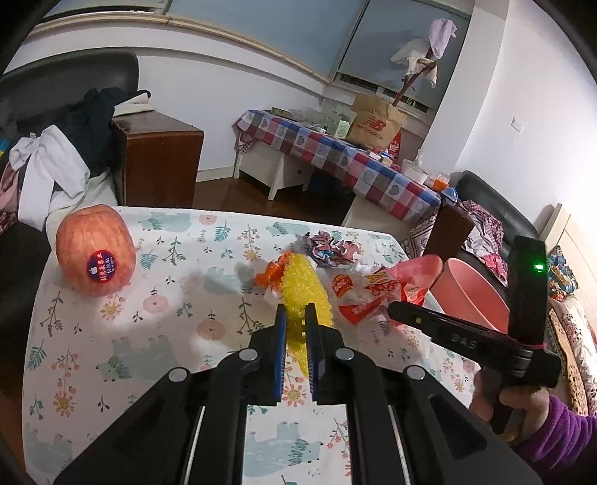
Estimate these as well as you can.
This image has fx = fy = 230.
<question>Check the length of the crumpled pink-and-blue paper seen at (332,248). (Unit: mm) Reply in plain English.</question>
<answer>Lengthwise, the crumpled pink-and-blue paper seen at (332,248) comes in at around 67 millimetres.</answer>
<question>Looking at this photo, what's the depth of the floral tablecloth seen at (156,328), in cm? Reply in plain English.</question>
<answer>Along the camera's viewing axis, the floral tablecloth seen at (156,328) is 15.7 centimetres out.</answer>
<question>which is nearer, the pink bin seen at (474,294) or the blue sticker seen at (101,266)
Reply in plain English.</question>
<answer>Of the pink bin seen at (474,294) and the blue sticker seen at (101,266), the shallower in depth is the blue sticker.</answer>
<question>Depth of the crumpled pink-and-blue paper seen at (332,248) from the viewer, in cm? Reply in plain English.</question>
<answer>Measured from the camera, the crumpled pink-and-blue paper seen at (332,248) is 27.8 centimetres away.</answer>
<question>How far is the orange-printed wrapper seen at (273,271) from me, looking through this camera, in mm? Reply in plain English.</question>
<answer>Seen from the camera, the orange-printed wrapper seen at (273,271) lies at a depth of 208 millimetres.</answer>
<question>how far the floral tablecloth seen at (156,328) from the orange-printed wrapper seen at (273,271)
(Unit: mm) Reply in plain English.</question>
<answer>A straight line from the floral tablecloth seen at (156,328) to the orange-printed wrapper seen at (273,271) would be 116 millimetres long.</answer>
